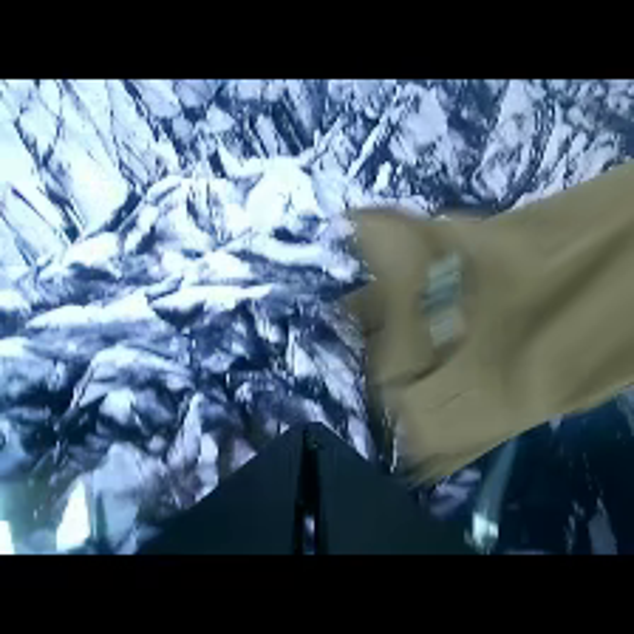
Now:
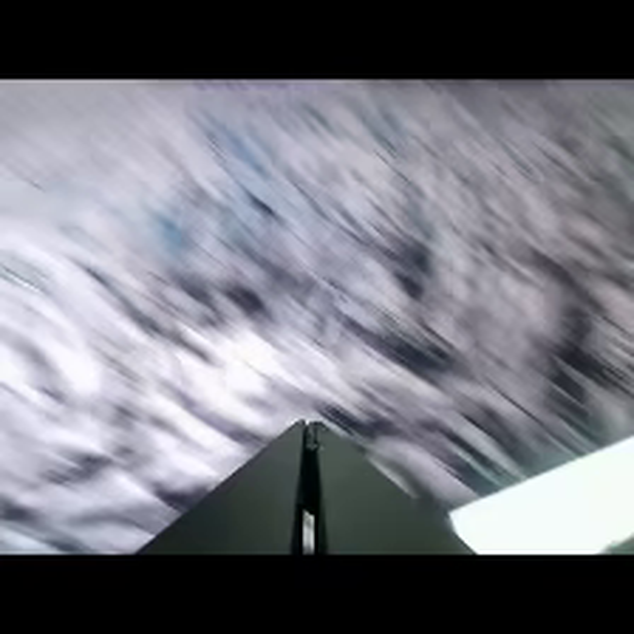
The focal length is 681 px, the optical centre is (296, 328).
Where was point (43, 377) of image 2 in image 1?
[61, 191]
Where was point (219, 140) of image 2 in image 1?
out of view
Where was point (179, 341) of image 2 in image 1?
[210, 165]
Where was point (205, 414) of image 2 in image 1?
[234, 248]
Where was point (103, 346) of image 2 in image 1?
[127, 163]
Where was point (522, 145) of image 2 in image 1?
out of view
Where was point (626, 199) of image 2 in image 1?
out of view
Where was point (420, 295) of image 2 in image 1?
[471, 141]
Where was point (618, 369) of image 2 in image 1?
out of view
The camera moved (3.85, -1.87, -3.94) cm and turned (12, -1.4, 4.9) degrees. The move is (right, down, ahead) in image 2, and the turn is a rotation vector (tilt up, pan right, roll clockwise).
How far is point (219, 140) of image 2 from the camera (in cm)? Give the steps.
Match in image 1: out of view, so can't triangulate
Estimated depth ≈ 61.2 cm
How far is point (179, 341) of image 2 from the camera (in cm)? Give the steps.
Match in image 1: (210, 165)
Lens distortion: small
Without the rotation = (210, 165) rotated by (-12, 1.4, -4.9) degrees = (222, 318)
Parallax in x = 222 - 179 = 43 px
Pixels from centre = 222 - 296 = -74 px
Depth = (focal length * move right - pixels from centre * move ahead) / parallax = (681 * 3.85 - (-74) * (-3.94)) / 43 = (2621.85 - 291.56) / 43 = 2330.29 / 43 = 54.2 cm
